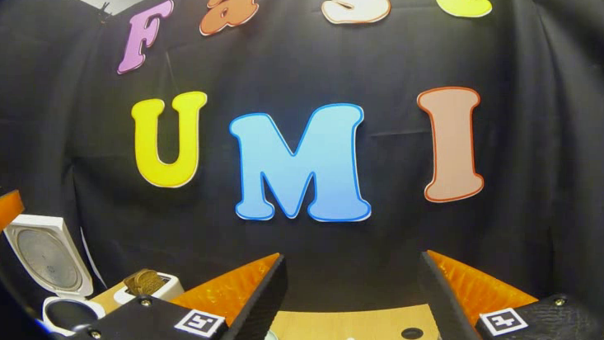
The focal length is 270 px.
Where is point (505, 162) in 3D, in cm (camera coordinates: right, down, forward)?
(47.3, -1.0, 49.0)

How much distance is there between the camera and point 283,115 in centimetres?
61.8

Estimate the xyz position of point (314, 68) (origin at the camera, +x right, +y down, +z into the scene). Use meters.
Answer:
(0.023, -0.278, 0.599)

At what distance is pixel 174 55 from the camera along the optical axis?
2.275ft

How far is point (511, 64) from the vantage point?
1.527 ft

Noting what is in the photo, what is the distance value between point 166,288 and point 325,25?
2.837 feet

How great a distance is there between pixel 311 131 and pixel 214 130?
263 mm

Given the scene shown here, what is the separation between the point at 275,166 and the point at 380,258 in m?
0.350

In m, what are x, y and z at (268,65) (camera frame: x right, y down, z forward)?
(-0.096, -0.297, 0.629)

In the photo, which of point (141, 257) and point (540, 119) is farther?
point (141, 257)

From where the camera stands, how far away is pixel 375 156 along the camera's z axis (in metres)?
0.567

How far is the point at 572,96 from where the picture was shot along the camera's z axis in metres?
0.346

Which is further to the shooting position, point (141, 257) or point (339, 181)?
point (141, 257)

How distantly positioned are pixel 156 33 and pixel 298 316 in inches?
43.23

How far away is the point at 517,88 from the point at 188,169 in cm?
89.4

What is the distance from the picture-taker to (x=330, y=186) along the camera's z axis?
590mm

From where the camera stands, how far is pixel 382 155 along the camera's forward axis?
22.17 inches

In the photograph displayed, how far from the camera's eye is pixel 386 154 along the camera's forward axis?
0.561 m

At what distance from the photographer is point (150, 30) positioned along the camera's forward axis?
2.359 ft

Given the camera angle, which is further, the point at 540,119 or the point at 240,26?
the point at 240,26

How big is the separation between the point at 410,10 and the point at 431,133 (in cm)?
38.6
